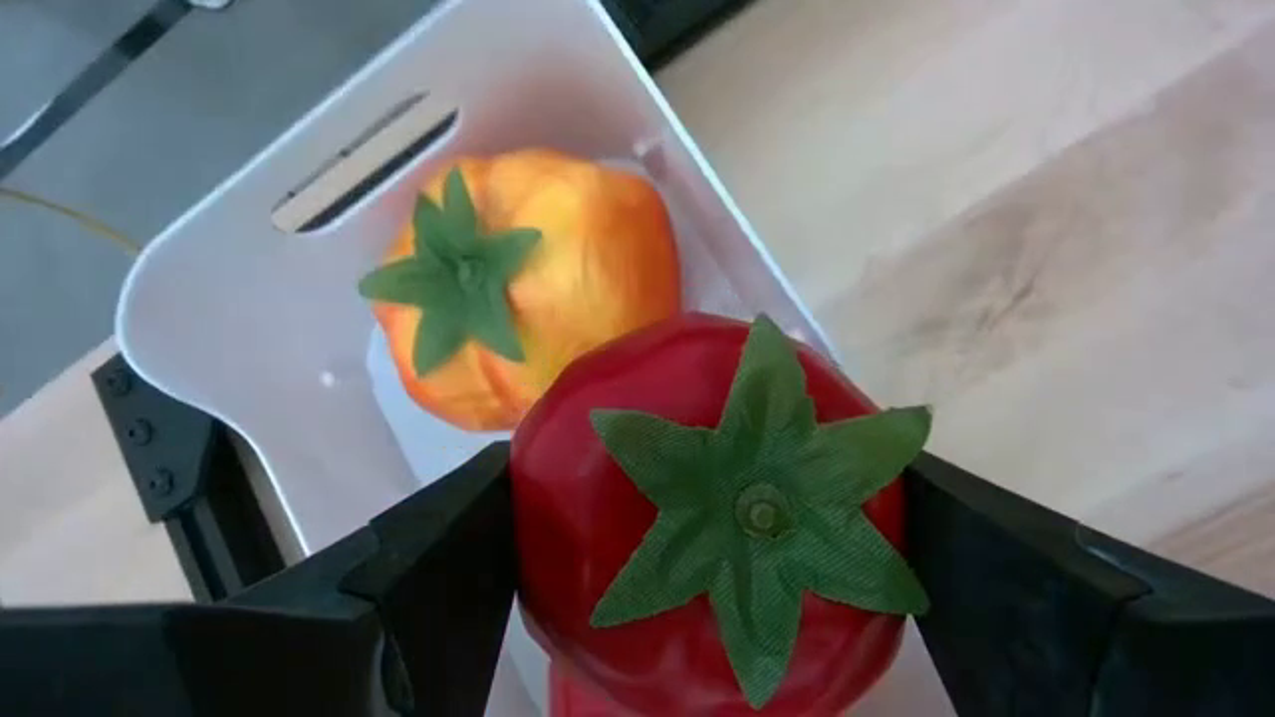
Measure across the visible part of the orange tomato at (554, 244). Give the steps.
Actual size ≈ 7.4 cm
Edge pixels: (393, 357), (646, 180)
Apparent size = √((646 - 393)² + (357 - 180)²) = 309 px
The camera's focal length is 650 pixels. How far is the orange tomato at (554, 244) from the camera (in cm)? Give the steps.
Depth = focal length × actual size / apparent size = 650 × 7.4 / 309 = 15.6 cm
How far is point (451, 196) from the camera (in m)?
0.15
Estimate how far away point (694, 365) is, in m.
0.09
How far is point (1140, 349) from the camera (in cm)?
17.5
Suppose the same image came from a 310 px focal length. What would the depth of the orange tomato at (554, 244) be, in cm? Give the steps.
Depth = focal length × actual size / apparent size = 310 × 7.4 / 309 = 7.4 cm
